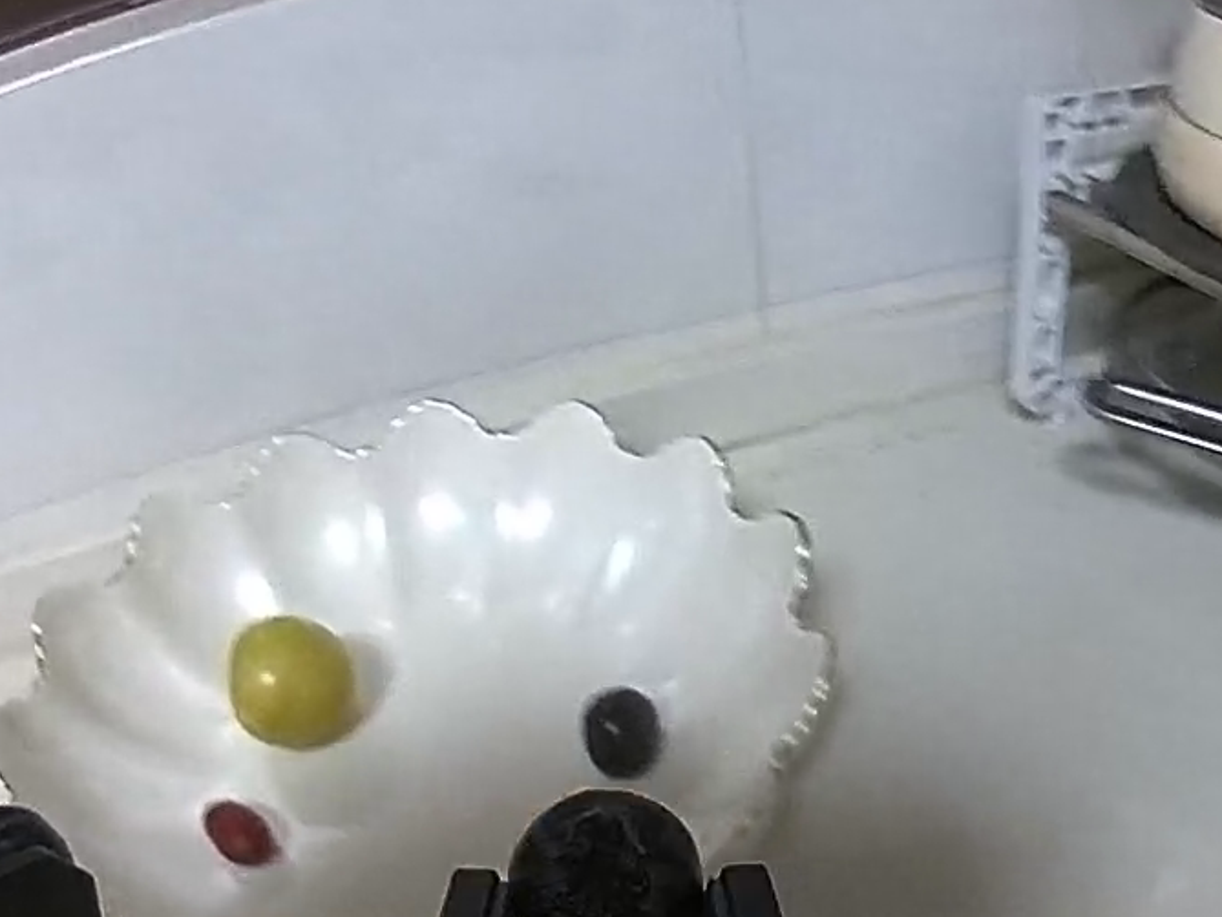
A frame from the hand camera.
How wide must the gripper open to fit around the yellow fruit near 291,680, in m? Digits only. 0.045
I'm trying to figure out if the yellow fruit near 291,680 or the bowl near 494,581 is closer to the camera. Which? yellow fruit
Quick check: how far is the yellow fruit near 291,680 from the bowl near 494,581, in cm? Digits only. 10.3
